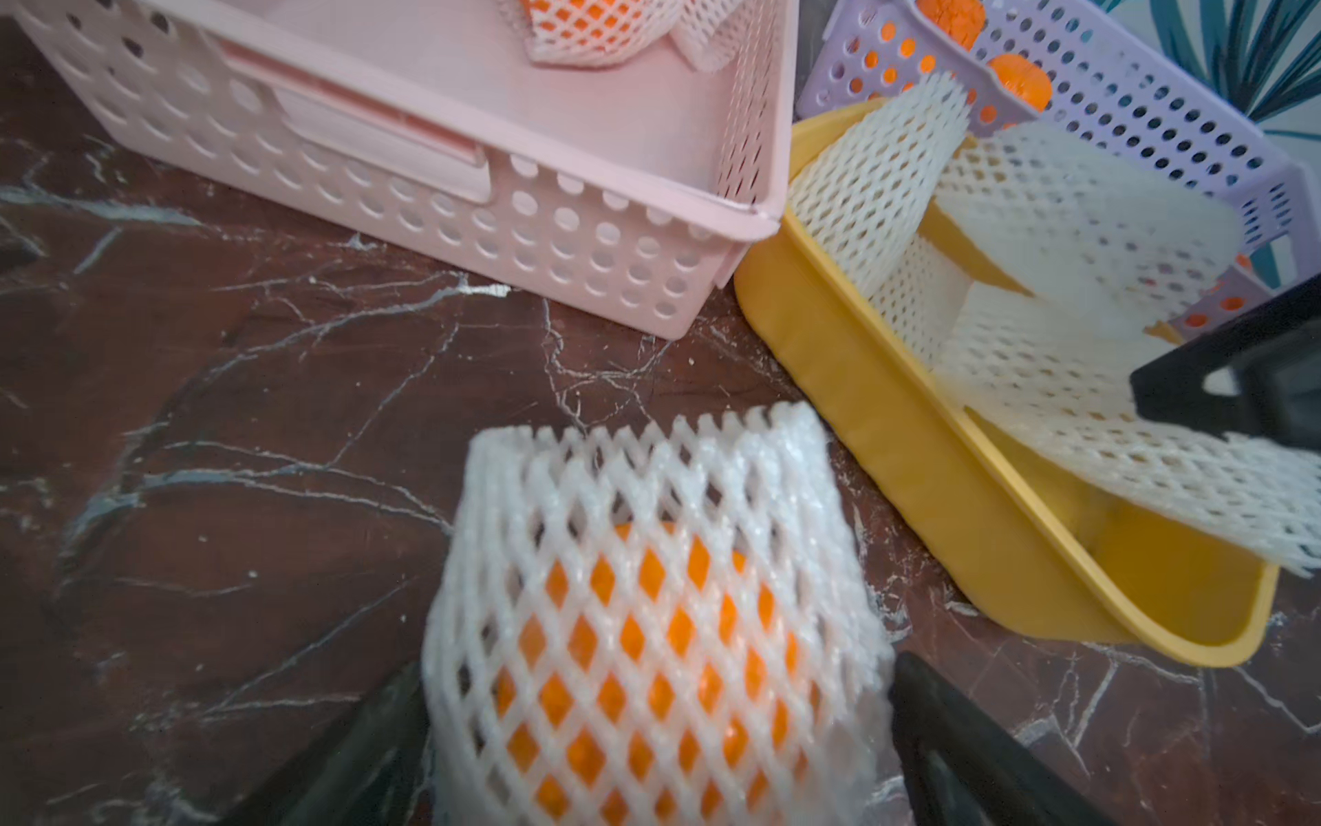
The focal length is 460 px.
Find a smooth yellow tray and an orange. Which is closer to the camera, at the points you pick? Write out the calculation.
Smooth yellow tray: pixel (1070, 563), depth ≈ 15.0 cm
Orange: pixel (1025, 78), depth ≈ 37.7 cm
Comparison: 15.0 < 37.7
Answer: smooth yellow tray
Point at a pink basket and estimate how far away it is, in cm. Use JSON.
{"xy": [314, 107], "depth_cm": 14.0}
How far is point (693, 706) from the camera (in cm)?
6.9
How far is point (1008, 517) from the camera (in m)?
0.164
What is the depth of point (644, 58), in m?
0.306
